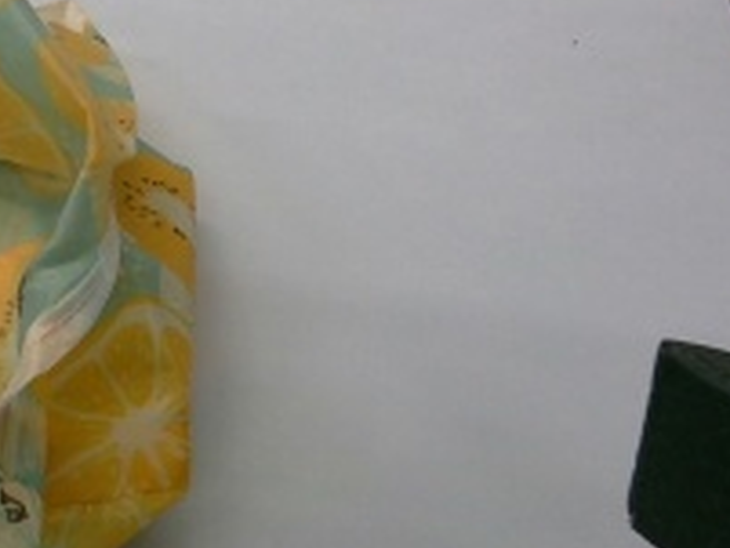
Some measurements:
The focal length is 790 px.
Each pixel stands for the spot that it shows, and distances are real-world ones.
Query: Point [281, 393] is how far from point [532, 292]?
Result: 72 millimeters
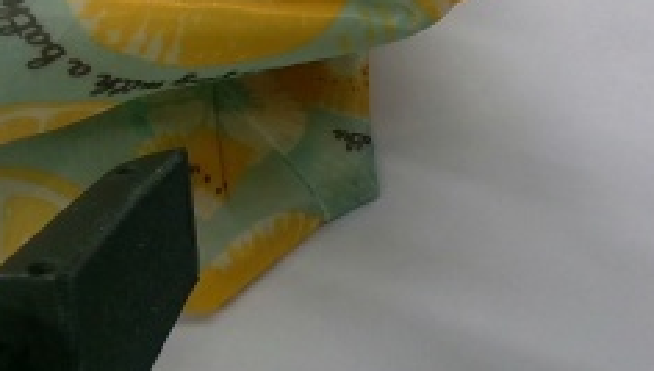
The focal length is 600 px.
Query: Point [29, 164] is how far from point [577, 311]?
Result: 131 millimeters
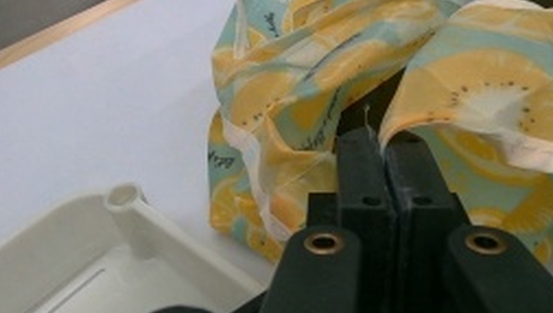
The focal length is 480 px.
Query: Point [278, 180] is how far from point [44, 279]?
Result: 135 millimeters
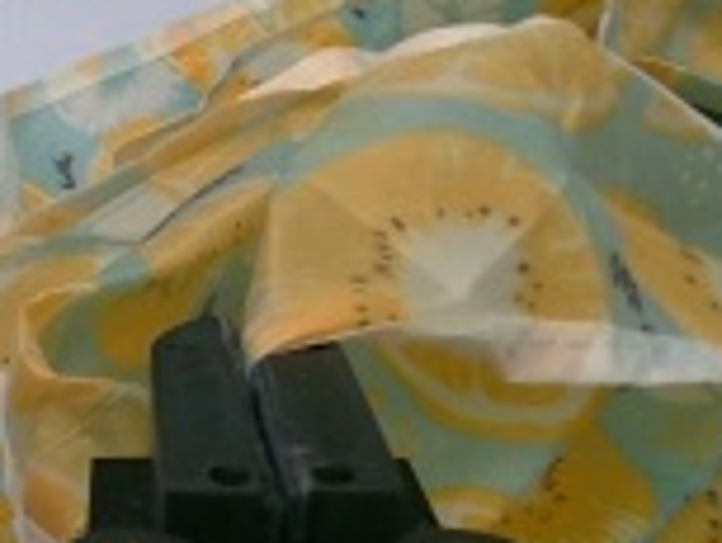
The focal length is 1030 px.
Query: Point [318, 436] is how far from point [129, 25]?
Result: 427 millimeters
